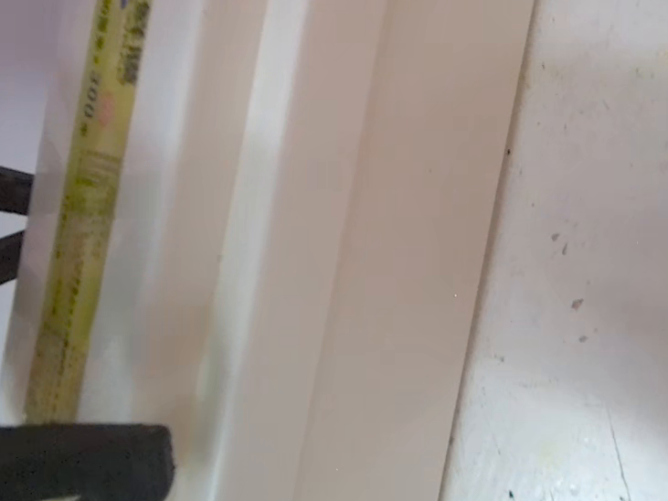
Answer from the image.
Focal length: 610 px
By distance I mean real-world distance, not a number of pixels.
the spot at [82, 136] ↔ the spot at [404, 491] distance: 12.6 cm
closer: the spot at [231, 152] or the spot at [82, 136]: the spot at [231, 152]
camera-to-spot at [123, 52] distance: 16.9 cm
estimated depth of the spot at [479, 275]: 19.6 cm
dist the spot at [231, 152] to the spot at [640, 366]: 11.8 cm
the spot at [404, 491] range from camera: 19.0 cm
